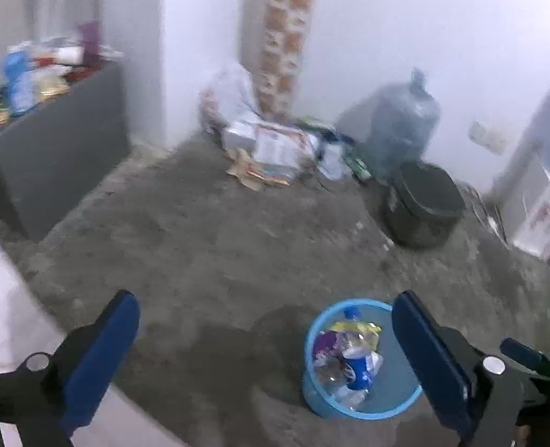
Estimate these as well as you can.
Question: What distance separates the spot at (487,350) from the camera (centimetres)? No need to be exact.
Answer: The spot at (487,350) is at a depth of 79 cm.

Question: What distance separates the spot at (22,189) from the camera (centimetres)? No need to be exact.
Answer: The spot at (22,189) is at a depth of 71 cm.

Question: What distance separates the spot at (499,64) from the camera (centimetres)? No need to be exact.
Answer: The spot at (499,64) is at a depth of 96 cm.

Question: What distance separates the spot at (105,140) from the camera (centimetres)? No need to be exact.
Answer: The spot at (105,140) is at a depth of 100 cm.

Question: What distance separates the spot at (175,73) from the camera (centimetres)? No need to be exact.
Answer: The spot at (175,73) is at a depth of 107 cm.

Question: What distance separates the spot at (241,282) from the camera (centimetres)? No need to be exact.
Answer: The spot at (241,282) is at a depth of 88 cm.

